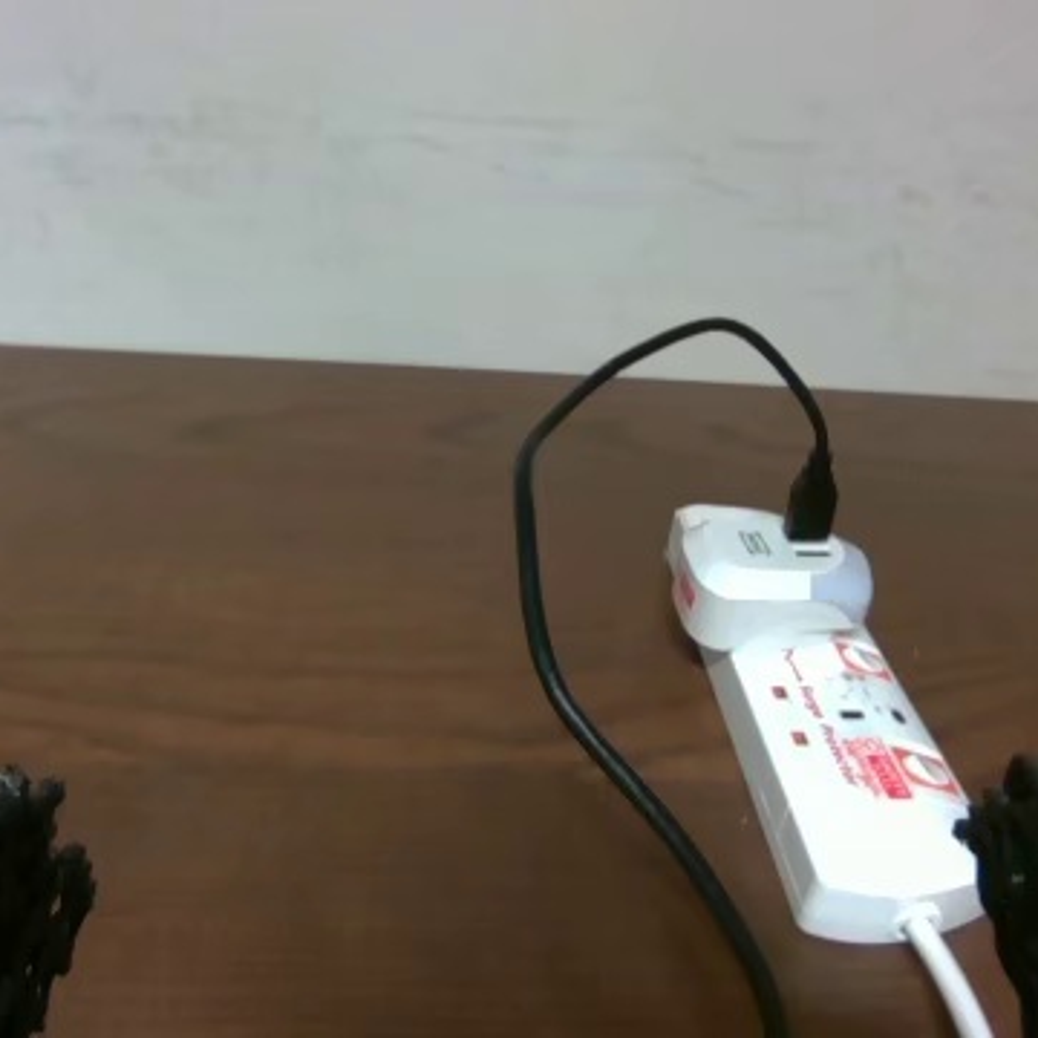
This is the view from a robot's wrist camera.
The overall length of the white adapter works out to 15.4 centimeters.
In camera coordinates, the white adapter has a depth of 29.3 centimeters.
